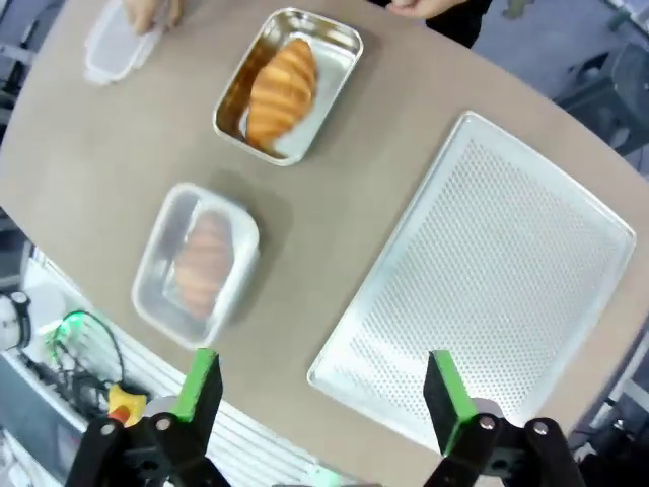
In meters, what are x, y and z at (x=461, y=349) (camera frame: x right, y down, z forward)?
(0.176, 0.127, 0.440)

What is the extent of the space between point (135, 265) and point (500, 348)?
1.749 feet

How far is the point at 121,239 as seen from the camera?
1.668 ft

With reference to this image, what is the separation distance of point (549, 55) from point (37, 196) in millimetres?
1716

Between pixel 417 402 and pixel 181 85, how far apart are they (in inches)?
21.82

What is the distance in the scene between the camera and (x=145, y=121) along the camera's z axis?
19.03 inches

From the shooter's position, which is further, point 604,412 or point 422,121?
point 604,412

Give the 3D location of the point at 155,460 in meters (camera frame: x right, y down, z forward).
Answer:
(-0.047, 0.058, 0.082)

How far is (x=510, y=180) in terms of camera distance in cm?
41.1

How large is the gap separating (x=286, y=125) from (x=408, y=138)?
0.492ft

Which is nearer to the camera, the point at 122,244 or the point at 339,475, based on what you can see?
the point at 122,244

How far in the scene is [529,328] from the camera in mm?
423

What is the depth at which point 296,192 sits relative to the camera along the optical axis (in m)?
0.457

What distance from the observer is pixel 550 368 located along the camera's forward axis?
421 mm

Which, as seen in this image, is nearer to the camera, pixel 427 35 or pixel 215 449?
pixel 427 35

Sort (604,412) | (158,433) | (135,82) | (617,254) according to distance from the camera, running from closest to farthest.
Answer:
(158,433)
(617,254)
(135,82)
(604,412)

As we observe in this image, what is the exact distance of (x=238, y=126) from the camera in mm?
453

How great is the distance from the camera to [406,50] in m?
0.416

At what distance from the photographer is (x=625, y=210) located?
0.384 m

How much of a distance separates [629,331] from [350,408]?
0.430m

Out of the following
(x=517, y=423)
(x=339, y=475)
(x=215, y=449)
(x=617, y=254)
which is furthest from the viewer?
(x=215, y=449)

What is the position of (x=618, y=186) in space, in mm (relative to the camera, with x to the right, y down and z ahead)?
(400, -88, 383)

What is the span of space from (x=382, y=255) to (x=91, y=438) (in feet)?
1.283
